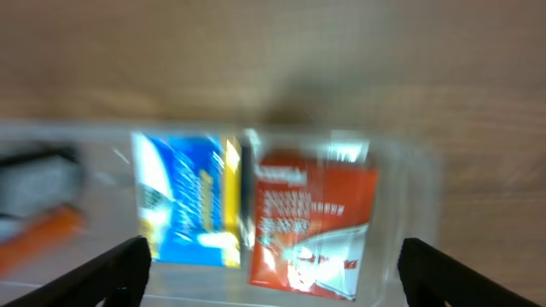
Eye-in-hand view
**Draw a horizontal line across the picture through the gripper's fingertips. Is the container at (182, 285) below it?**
yes

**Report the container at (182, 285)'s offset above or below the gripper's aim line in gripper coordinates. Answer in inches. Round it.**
7in down

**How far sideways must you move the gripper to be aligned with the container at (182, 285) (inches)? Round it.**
4in to the left

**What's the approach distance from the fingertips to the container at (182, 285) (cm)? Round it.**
12cm

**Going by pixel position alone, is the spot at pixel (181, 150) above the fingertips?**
yes

